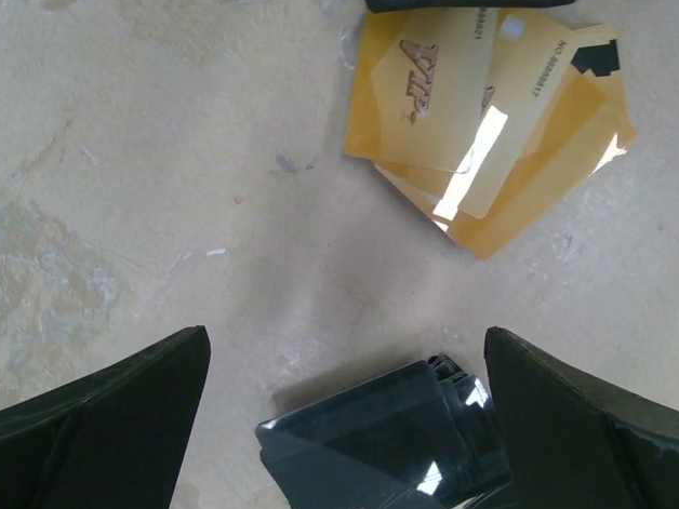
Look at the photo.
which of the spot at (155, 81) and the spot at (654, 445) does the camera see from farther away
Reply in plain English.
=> The spot at (155, 81) is farther.
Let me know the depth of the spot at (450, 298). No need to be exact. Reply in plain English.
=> Roughly 0.22 m from the viewpoint.
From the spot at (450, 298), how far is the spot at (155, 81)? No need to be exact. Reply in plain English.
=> It's about 0.17 m.
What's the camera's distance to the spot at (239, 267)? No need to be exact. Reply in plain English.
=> About 0.22 m from the camera.
